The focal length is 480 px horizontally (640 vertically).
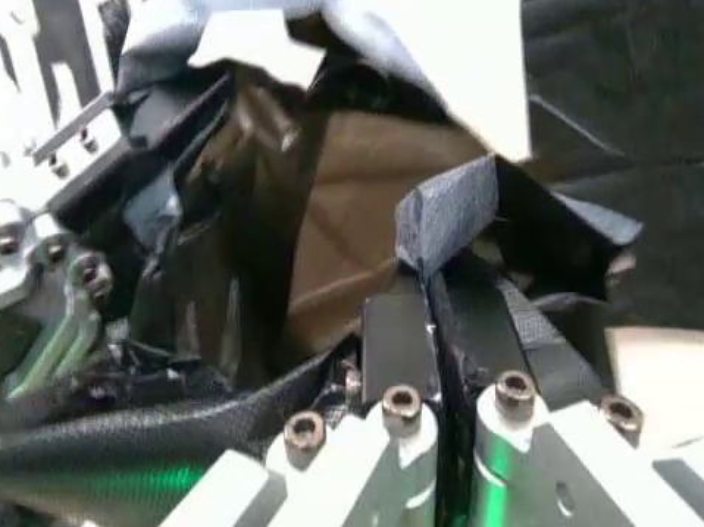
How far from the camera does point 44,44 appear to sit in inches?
42.14

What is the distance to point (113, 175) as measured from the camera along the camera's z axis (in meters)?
0.147

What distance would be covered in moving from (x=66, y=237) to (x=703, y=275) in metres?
0.449

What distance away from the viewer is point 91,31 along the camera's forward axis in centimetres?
113.0

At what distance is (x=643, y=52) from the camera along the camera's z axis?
37.1 cm

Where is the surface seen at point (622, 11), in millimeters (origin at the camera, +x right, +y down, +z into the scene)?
(216, -151, 372)

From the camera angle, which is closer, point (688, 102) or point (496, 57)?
point (688, 102)

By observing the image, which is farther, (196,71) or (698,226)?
(698,226)

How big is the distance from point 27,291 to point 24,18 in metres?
1.151

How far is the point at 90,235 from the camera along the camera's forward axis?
15.0cm

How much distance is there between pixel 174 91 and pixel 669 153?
386 millimetres

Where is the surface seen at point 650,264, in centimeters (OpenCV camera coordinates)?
(26.3, 0.1, 40.7)

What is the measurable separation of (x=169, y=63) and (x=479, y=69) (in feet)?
1.323

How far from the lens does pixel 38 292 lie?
14.3 centimetres

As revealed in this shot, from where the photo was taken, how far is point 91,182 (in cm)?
14.4

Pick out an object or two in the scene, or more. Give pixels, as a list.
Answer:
- bag (496, 210)

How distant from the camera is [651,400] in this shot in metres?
0.459
